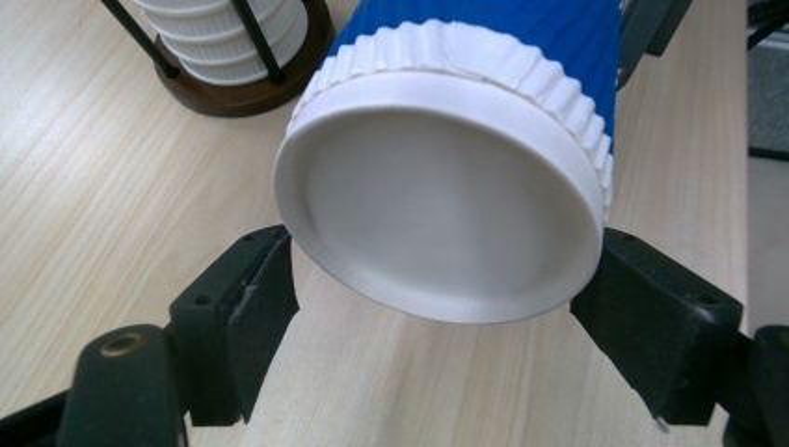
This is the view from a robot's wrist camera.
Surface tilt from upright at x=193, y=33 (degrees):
5
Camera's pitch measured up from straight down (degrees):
23
